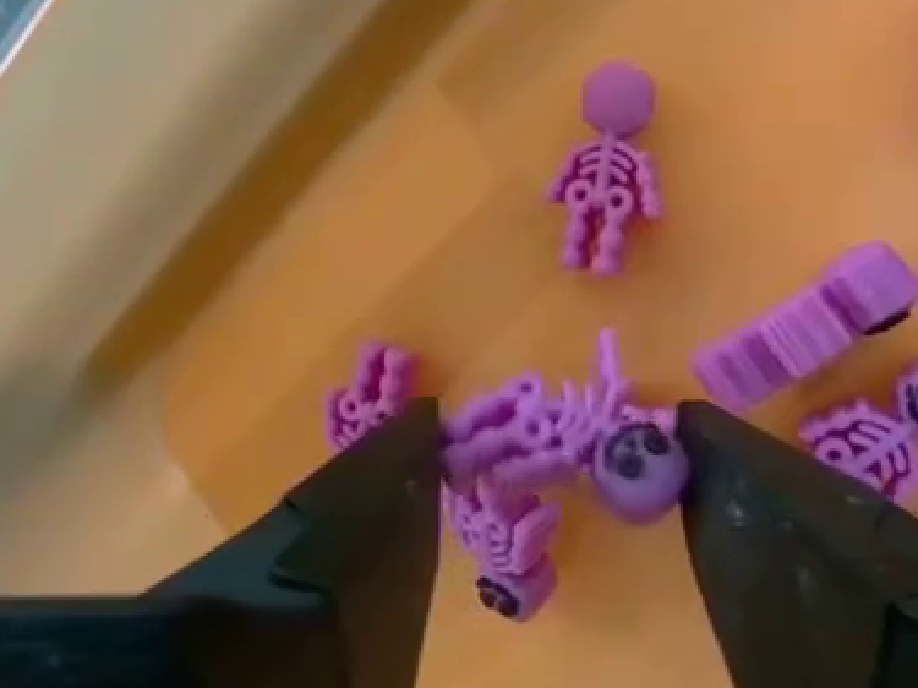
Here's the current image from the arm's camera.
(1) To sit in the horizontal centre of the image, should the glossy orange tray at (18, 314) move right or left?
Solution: Right
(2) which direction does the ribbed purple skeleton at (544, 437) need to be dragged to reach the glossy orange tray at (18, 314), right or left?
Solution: Left
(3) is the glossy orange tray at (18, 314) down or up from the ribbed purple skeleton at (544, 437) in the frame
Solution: Up
